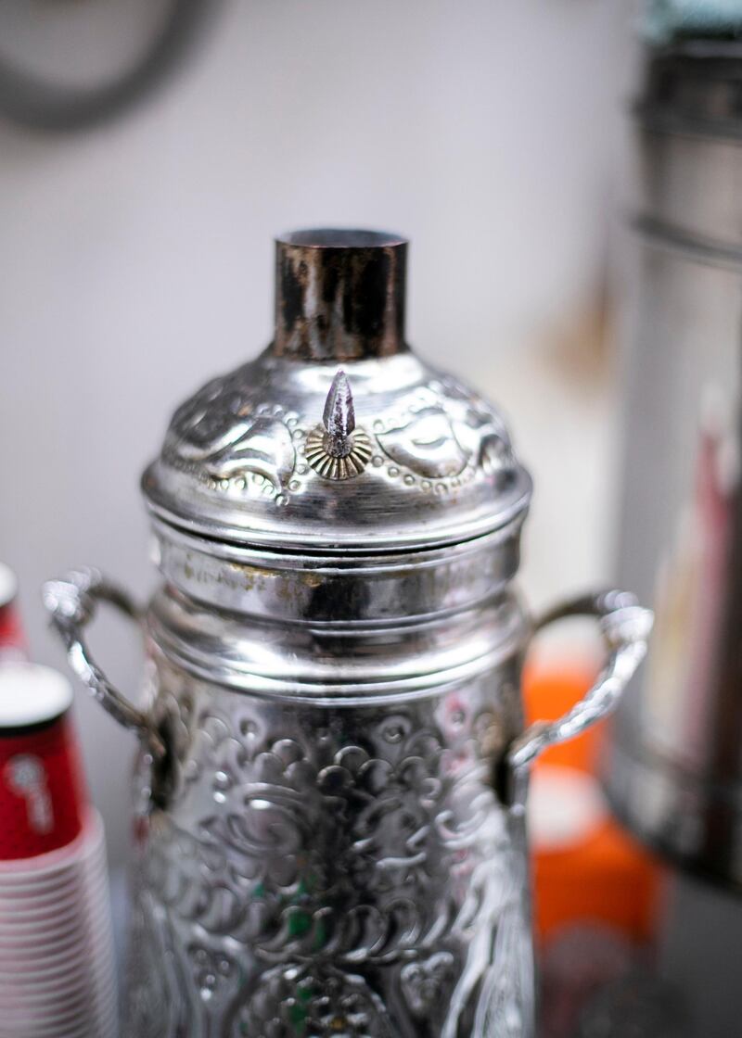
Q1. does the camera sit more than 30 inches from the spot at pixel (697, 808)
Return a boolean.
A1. True

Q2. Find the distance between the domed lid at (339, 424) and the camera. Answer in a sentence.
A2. It's 32 inches away.

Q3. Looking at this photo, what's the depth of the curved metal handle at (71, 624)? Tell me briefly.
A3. Estimated at 35 inches.

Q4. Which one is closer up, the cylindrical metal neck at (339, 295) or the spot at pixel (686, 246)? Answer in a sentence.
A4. I'd say the cylindrical metal neck at (339, 295).

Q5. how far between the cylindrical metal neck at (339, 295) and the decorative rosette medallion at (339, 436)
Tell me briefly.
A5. Around 3 inches.

